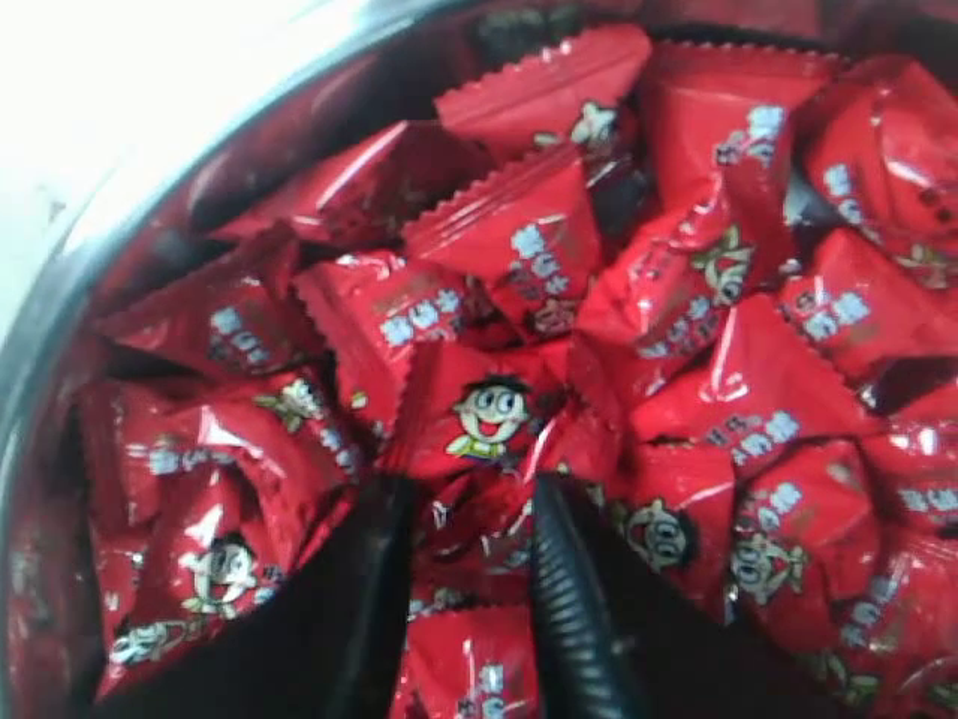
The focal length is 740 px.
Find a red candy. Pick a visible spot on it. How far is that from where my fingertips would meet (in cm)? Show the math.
Where the fingertips would meet: pixel (473, 524), depth: about 12.0 cm
Red candy: pixel (348, 202), depth: about 11.7 cm
Forward = object depth - fingertip depth = 11.7 - 12.0 = -0.3 cm
Right of the fingertips: about -2.0 cm
Down from the fingertips: about -5.2 cm
Distance = sqrt(forward^2 + right^2 + down^2) = sqrt((-0.3)^2 + (-2.0)^2 + (-5.2)^2) = 5.6 cm
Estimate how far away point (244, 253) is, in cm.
11.6
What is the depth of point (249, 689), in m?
0.062
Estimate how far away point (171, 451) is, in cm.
13.2
